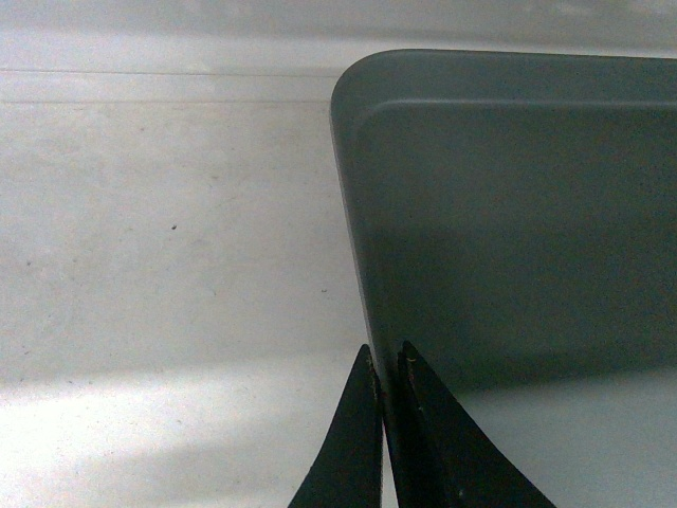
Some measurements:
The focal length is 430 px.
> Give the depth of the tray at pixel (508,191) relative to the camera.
0.141 m
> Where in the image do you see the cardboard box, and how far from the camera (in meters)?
The camera can't see the cardboard box from here.
